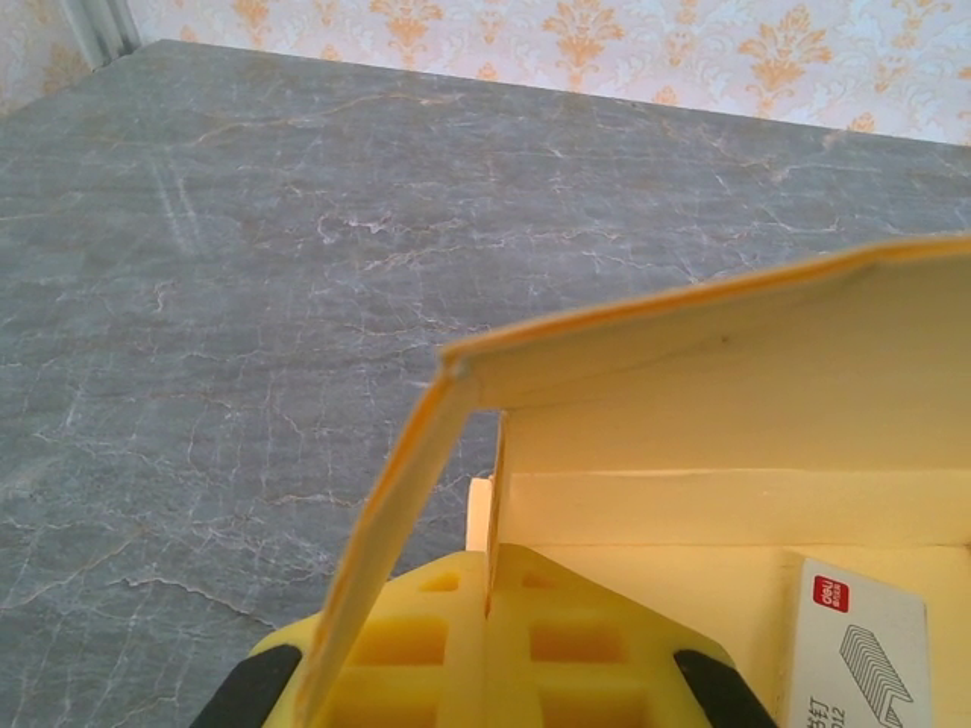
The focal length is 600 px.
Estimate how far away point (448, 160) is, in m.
0.372
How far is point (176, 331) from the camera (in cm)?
26.1
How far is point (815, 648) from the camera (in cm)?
15.0
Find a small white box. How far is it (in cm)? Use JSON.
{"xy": [861, 671], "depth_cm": 14.6}
